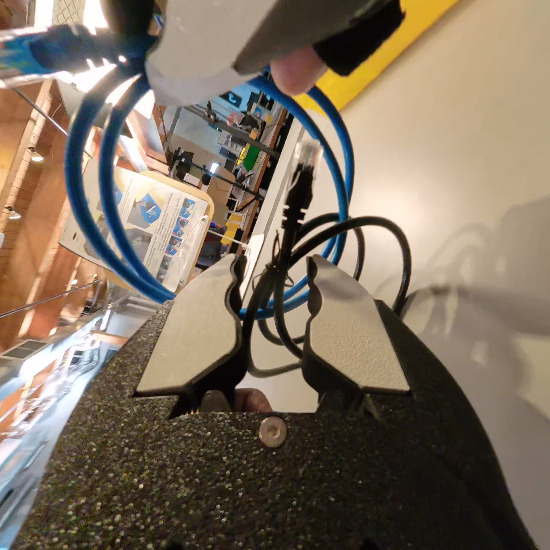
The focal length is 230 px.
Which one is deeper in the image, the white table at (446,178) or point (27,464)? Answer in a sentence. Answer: Point (27,464) is deeper.
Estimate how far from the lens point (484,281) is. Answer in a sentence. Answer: Its depth is about 5.5 inches.
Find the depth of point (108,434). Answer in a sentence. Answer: I'd estimate 2.1 inches.
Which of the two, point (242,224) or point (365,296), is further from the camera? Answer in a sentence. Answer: Point (242,224), it's more distant.
